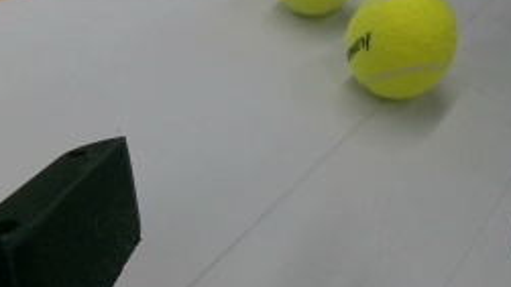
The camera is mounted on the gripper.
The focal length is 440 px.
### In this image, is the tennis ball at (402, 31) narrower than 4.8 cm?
no

